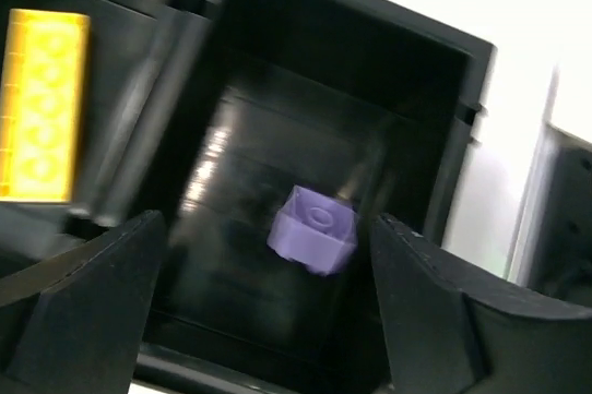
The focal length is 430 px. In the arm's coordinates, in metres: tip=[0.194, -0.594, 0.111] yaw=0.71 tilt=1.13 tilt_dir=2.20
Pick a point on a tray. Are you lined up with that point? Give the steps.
Tray: pixel (360, 35)
Spot straight below the gripper: (245, 238)
Gap right in the picture ~ 0.040 m
Gap up in the picture ~ 0.080 m
Picture right, in the arm's axes = (cos(yaw), sin(yaw)) = (cos(0.71), sin(0.71)) = (0.758, 0.652)
Picture up, in the arm's axes = (-sin(yaw), cos(yaw)) = (-0.652, 0.758)
Move = gap right * picture right + gap up * picture up = 0.040 * (0.758, 0.652) + 0.080 * (-0.652, 0.758) = (-0.022, 0.087) m
Goal = tip + move = (0.194, -0.594) + (-0.022, 0.087) = (0.172, -0.507) m
Length of the move = sqrt((-0.022)**2 + 0.087**2) = 0.090 m
Lined up (within 0.02 m)? 0.090 >= 0.02, so no
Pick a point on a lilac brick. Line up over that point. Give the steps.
Lilac brick: pixel (312, 229)
Spot straight below the gripper: (245, 238)
Gap right in the picture ~ 0.029 m
Gap up in the picture ~ 0.003 m
Picture right, in the arm's axes = (cos(yaw), sin(yaw)) = (cos(0.71), sin(0.71)) = (0.758, 0.652)
Picture up, in the arm's axes = (-sin(yaw), cos(yaw)) = (-0.652, 0.758)
Move = gap right * picture right + gap up * picture up = 0.029 * (0.758, 0.652) + 0.003 * (-0.652, 0.758) = (0.020, 0.021) m
Goal = tip + move = (0.194, -0.594) + (0.020, 0.021) = (0.214, -0.573) m
Length of the move = sqrt(0.020**2 + 0.021**2) = 0.029 m
Already lined up (within 0.02 m)? 0.029 >= 0.02, so no
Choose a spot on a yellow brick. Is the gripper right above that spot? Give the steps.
Yellow brick: pixel (38, 106)
Spot straight below the gripper: (245, 238)
Gap right in the picture ~ -0.102 m
Gap up in the picture ~ 0.059 m
Picture right, in the arm's axes = (cos(yaw), sin(yaw)) = (cos(0.71), sin(0.71)) = (0.758, 0.652)
Picture up, in the arm's axes = (-sin(yaw), cos(yaw)) = (-0.652, 0.758)
Move = gap right * picture right + gap up * picture up = -0.102 * (0.758, 0.652) + 0.059 * (-0.652, 0.758) = (-0.116, -0.022) m
Goal = tip + move = (0.194, -0.594) + (-0.116, -0.022) = (0.078, -0.616) m
Length of the move = sqrt((-0.116)**2 + (-0.022)**2) = 0.118 m
Lined up (within 0.02 m)? 0.118 >= 0.02, so no
